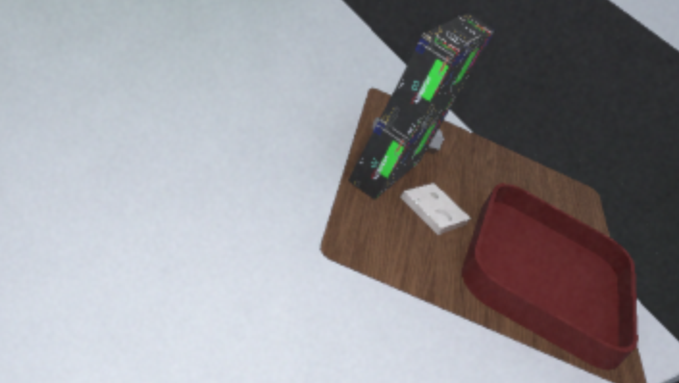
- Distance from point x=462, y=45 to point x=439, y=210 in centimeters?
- 22.1 cm.
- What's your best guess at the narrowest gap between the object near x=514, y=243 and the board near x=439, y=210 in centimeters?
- 1.2 cm.
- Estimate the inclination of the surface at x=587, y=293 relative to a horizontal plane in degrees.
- 0°.
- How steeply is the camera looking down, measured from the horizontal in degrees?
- 33°.
